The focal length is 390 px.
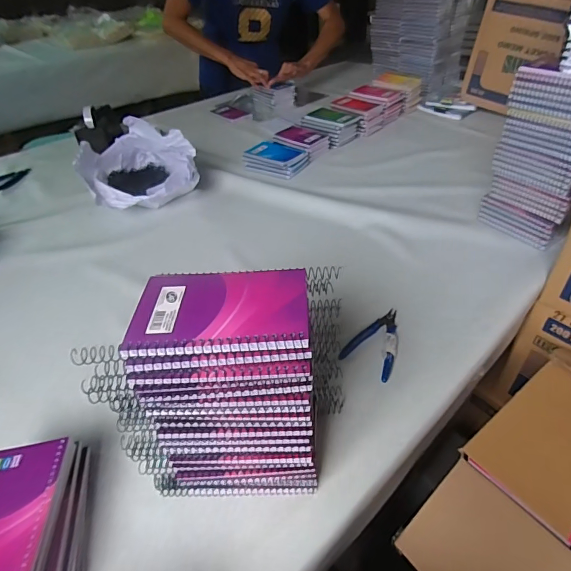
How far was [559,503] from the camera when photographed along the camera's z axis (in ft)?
1.636

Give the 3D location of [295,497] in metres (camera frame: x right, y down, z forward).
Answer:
(0.011, 0.211, 0.407)

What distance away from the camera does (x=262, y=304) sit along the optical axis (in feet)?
0.993

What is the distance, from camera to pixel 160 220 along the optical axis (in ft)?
2.718

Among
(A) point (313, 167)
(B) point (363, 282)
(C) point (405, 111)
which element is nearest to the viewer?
(B) point (363, 282)

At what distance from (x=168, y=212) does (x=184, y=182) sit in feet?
0.241

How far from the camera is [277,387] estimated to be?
0.299 meters

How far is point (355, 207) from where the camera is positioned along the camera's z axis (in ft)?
2.667

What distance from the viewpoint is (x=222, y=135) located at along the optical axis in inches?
44.72

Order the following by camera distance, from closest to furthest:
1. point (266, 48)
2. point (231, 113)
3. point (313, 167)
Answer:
point (313, 167) → point (231, 113) → point (266, 48)

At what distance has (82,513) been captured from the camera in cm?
40.1

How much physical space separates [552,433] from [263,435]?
44.1 centimetres

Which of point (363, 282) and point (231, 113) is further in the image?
point (231, 113)

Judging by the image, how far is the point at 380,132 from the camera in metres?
1.096

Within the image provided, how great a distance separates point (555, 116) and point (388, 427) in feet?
1.644

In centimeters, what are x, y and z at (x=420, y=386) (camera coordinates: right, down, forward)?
(16.8, 12.3, 48.4)

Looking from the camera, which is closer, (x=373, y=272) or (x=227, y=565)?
(x=227, y=565)

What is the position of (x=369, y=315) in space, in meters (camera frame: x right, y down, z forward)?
(0.125, 0.043, 0.577)

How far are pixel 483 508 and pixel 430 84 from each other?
125.5 cm

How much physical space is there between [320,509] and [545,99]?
618 mm

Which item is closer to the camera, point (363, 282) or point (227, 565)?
point (227, 565)

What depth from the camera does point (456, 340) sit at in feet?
1.717

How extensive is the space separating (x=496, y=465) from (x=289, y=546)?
313 mm
